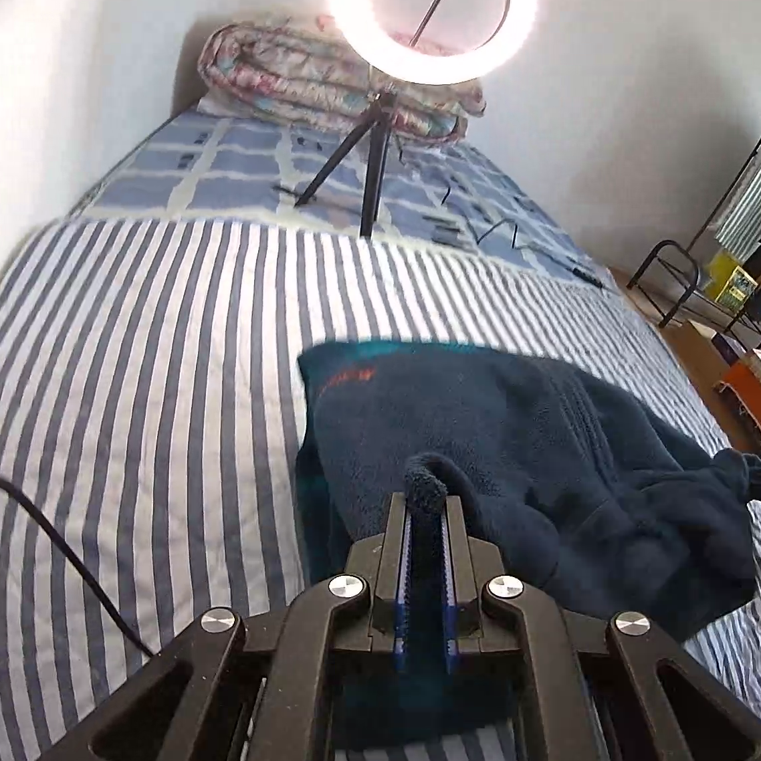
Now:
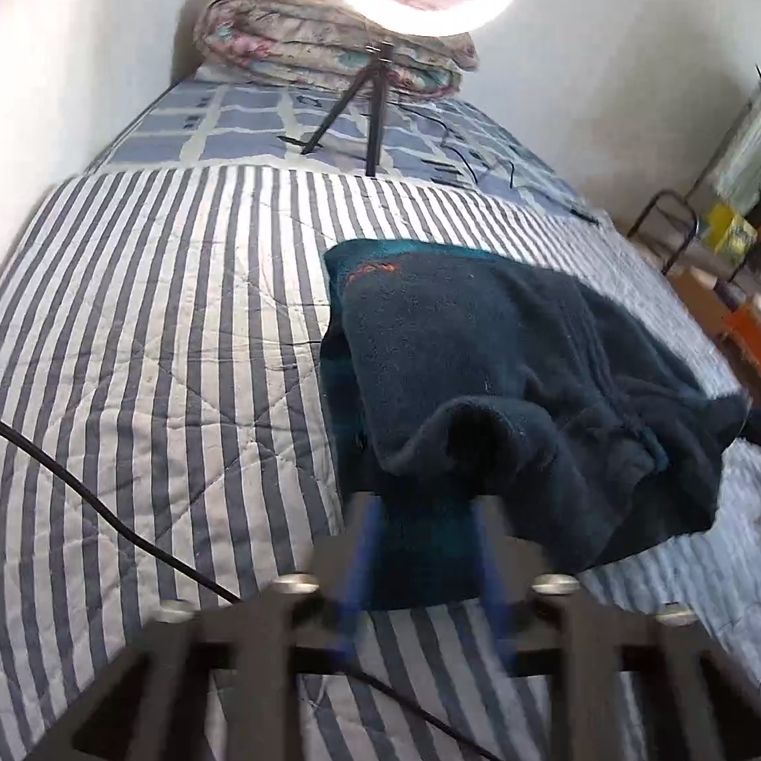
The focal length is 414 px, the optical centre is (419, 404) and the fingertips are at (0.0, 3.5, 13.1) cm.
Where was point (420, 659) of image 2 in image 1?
out of view
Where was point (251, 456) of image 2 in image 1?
[220, 582]
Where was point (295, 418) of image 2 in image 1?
[267, 541]
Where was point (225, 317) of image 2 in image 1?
[196, 414]
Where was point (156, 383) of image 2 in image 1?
[121, 492]
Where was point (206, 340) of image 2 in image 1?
[175, 441]
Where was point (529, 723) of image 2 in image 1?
out of view
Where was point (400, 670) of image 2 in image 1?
out of view
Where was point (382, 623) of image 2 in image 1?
[356, 760]
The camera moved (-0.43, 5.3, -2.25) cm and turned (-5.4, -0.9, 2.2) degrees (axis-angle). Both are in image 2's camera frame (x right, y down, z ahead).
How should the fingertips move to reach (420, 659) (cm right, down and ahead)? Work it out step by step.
Same point in image 1: out of view, so can't triangulate
Estimated depth: about 18.6 cm
Right of the camera: about 0.1 cm
Down from the camera: about 13.3 cm
Offset = (right, down, depth) - fingertips = (0.1, 13.3, 18.6) - (0.0, 3.5, 13.1) = (0.1, 9.8, 5.5) cm
If I closed now, would that point be between the fingertips? no
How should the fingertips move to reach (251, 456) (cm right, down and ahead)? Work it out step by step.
Same point in image 1: (220, 582)
Lens distortion: too large to triangulate
Estimated depth: about 22.1 cm
Right of the camera: about -9.6 cm
Down from the camera: about 3.0 cm
Offset = (right, down, depth) - fingertips = (-9.6, 3.0, 22.1) - (0.0, 3.5, 13.1) = (-9.6, -0.5, 9.0) cm
If I closed now, would that point be between the fingertips? no
